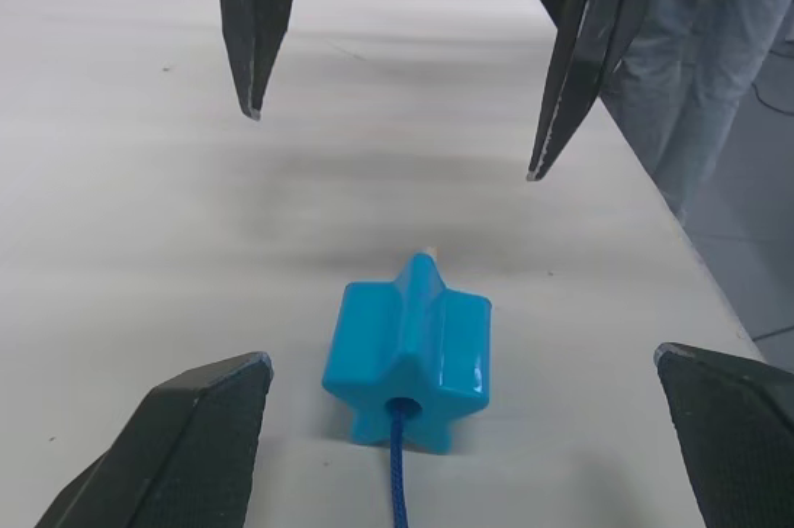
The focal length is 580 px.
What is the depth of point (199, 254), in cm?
15.7
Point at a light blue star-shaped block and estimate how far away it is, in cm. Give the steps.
Pixel: (411, 338)
Endpoints: (333, 341), (489, 359)
Size in pixels = sqrt((489 - 333)**2 + (359 - 341)**2) = 157 px
Actual size ~ 3.0 cm
Distance = focal length * actual size / size in pixels = 580 * 3.0 / 157 = 11.1 cm
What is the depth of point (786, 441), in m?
0.066
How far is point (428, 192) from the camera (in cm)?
18.8
